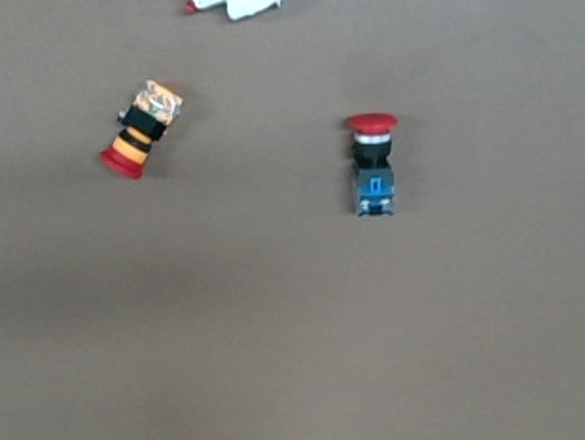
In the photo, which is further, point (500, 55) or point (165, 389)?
point (165, 389)

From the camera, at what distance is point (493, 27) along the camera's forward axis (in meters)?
0.587

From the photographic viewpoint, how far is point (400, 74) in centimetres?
59.6

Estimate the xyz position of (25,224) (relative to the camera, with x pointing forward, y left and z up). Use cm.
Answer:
(62.3, 23.1, -0.4)

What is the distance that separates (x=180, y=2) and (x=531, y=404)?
46.3cm

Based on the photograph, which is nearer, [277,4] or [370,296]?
[277,4]

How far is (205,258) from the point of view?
0.633 meters

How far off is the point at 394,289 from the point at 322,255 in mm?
69

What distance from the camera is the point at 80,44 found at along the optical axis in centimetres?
58.6

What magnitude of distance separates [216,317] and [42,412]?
0.188 metres

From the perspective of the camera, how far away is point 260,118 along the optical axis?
603mm

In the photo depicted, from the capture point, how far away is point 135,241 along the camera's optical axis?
2.061ft

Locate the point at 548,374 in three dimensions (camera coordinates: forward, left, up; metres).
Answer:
(0.664, -0.225, -0.136)

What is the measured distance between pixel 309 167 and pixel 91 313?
23.2 centimetres

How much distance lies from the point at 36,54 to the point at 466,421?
49.2cm

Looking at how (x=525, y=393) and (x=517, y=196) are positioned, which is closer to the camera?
(x=517, y=196)

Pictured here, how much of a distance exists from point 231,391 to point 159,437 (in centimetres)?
8.2

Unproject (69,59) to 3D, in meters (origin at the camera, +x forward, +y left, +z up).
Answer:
(0.589, 0.184, 0.132)

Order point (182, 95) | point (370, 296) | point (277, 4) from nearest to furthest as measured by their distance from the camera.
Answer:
point (277, 4)
point (182, 95)
point (370, 296)

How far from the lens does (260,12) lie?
22.87 inches

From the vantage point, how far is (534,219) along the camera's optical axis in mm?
628

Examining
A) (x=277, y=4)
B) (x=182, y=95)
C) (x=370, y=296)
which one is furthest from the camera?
(x=370, y=296)

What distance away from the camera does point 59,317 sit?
2.115 ft
